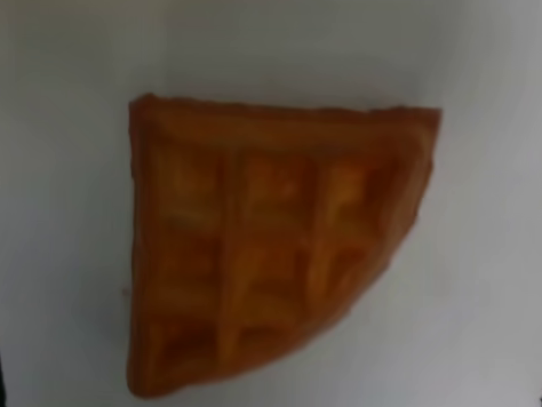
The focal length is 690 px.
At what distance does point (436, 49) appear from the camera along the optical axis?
0.176 meters

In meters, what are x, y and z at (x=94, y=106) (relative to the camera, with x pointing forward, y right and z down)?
(0.189, -0.048, -0.026)

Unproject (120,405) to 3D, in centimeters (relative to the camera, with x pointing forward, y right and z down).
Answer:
(19.7, -4.3, 5.8)

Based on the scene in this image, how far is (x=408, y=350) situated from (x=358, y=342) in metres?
0.013

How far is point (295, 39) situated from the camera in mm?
181

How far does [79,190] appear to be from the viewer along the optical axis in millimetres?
191

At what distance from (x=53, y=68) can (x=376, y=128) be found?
0.089 m

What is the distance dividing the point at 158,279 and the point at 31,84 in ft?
0.215

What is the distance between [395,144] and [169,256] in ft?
0.207

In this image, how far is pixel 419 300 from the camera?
183 millimetres

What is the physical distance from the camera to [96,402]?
0.649ft

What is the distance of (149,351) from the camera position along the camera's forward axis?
0.586 feet

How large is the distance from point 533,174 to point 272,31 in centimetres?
7.6

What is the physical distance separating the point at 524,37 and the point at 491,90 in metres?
0.015

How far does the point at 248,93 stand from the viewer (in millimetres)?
184

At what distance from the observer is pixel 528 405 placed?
0.183 m

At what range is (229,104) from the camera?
7.25 inches

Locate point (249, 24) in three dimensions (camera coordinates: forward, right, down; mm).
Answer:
(182, -6, -47)
